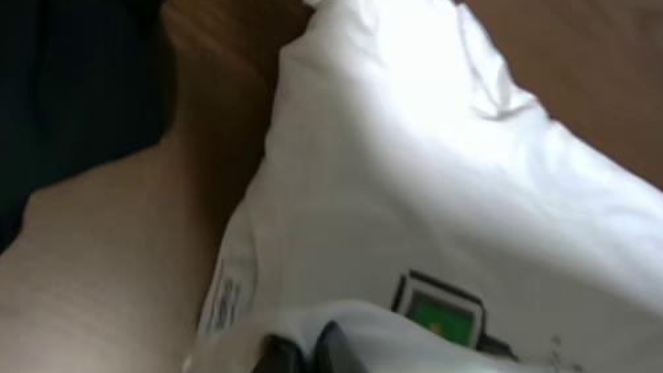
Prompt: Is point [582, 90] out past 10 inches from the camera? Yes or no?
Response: Yes.

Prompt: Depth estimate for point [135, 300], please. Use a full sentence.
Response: The camera sees point [135, 300] at a depth of 9.8 inches.

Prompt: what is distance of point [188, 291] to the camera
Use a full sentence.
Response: In this image, the depth of point [188, 291] is roughly 10.3 inches.

